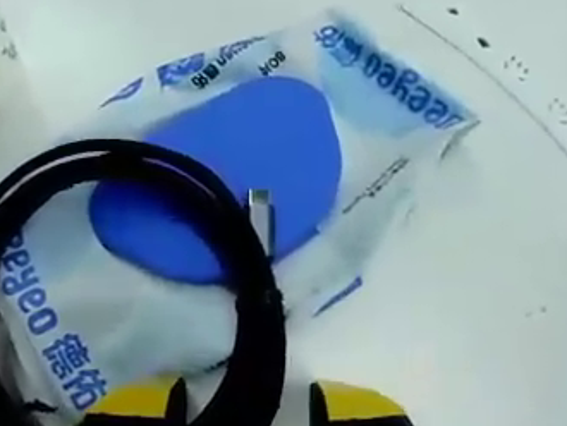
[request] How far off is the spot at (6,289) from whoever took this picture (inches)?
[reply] 4.3
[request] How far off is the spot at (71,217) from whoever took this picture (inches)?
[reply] 5.3
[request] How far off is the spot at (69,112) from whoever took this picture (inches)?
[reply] 6.6
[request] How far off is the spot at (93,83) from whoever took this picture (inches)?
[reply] 7.0
